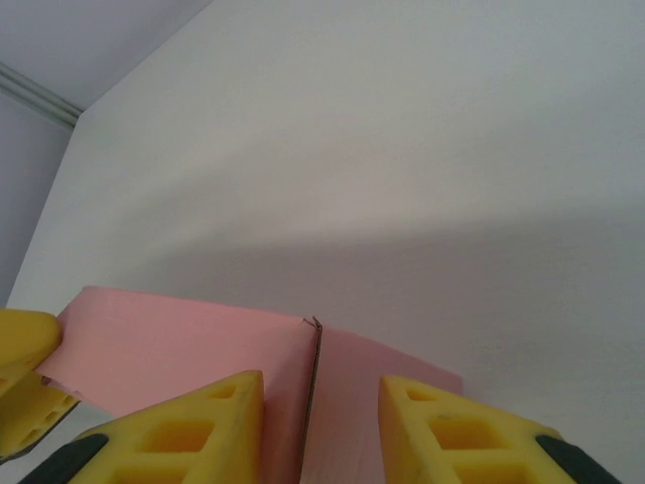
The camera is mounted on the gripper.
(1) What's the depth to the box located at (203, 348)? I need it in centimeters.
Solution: About 12.1 cm.
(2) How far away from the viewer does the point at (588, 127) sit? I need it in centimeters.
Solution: It's about 16.6 cm away.
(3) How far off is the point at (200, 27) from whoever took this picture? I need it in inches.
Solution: The camera is 19.6 in from the point at (200, 27).
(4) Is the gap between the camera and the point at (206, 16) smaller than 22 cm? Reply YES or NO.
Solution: NO
